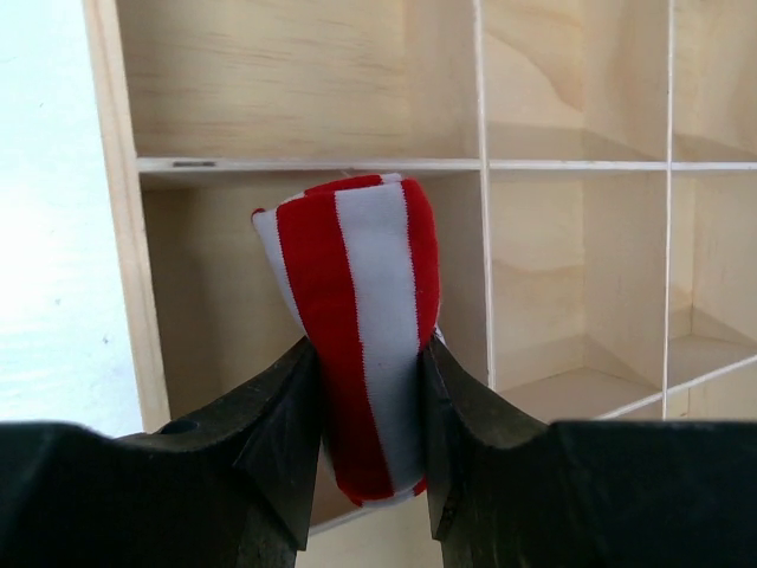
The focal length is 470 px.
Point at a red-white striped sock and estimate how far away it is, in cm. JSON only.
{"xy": [350, 245], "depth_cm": 10.8}
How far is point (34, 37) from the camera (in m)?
0.135
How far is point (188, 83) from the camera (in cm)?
15.4
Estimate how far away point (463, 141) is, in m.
0.166
